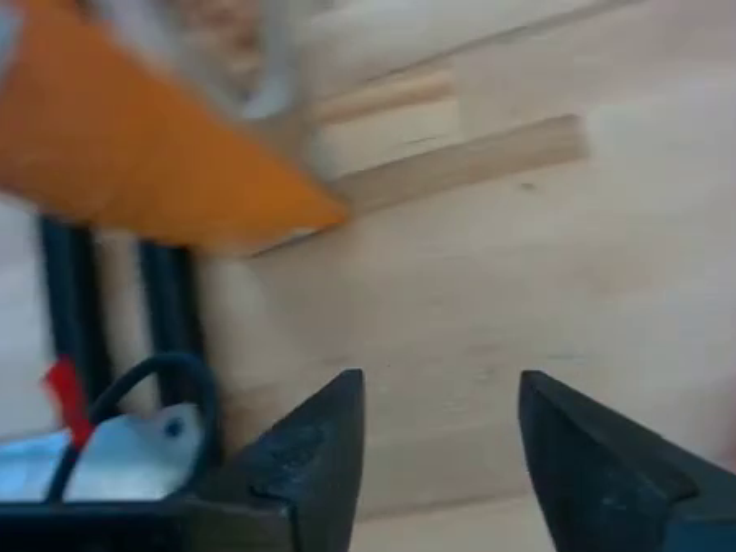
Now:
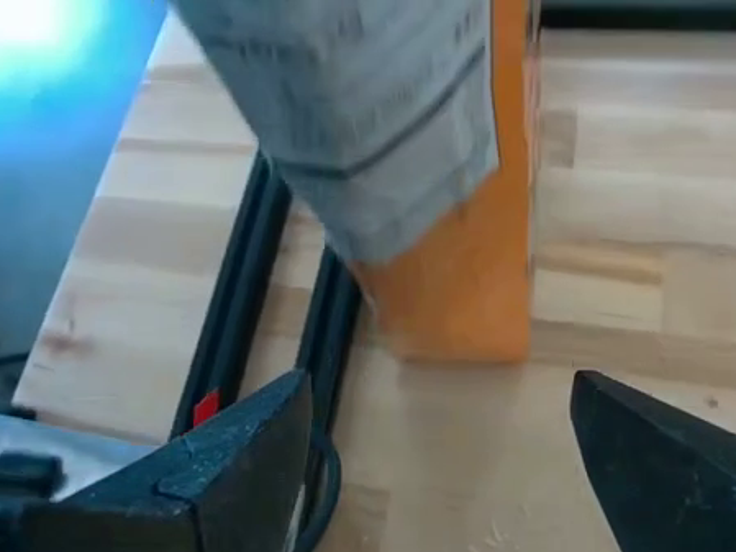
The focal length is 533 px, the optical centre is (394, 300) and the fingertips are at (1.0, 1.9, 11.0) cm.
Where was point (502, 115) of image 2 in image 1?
out of view
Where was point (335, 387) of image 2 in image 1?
[189, 313]
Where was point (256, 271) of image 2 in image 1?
[74, 248]
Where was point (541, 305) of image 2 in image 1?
[349, 158]
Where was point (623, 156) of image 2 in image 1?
out of view
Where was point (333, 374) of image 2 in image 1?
[181, 302]
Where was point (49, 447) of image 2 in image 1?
out of view
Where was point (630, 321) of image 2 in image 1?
[434, 141]
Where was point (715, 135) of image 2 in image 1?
out of view
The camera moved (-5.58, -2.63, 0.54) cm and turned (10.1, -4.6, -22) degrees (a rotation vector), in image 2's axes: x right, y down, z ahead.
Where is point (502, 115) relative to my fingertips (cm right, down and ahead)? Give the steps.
In image 1: out of view, so can't triangulate
Depth ≈ 13.9 cm
Right of the camera = (x − centre x) × depth ÷ focal length = (502 − 394) × 13.9 ÷ 533 = 2.8 cm
Down from the camera = (y − centre y) × depth ÷ focal length = (115 − 300) × 13.9 ÷ 533 = -4.8 cm
From the fingertips = (right, down, depth) − fingertips = (2.8, -4.8, 13.9) − (1.0, 1.9, 11.0) = (1.8, -6.7, 2.9) cm
Between the fingers? no
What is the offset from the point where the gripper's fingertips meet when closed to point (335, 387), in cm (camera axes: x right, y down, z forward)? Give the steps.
In image 1: (189, 313)
Lens distortion: small
Corrected for the turn = (189, 313) rotated by (-10.1, 4.6, 22) degrees = (227, 335)
Parallax in x = 227 − 335 = -108 px
Pixels from centre = 227 − 394 = -167 px
Depth = (focal length × move right − pixels from centre × move ahead) ÷ parallax = (533 × (-5.58) − (-167) × 0.54) ÷ (-108) = (-2974.14 − (-90.18)) ÷ (-108) = -2883.96 ÷ (-108) = 26.7 cm
Right of the camera = (x − centre x) × depth ÷ focal length = (335 − 394) × 26.7 ÷ 533 = -3.0 cm
Down from the camera = (y − centre y) × depth ÷ focal length = (387 − 300) × 26.7 ÷ 533 = 4.4 cm
From the fingertips = (right, down, depth) − fingertips = (-3.0, 4.4, 26.7) − (1.0, 1.9, 11.0) = (-4.0, 2.5, 15.7) cm
Between the fingers? no
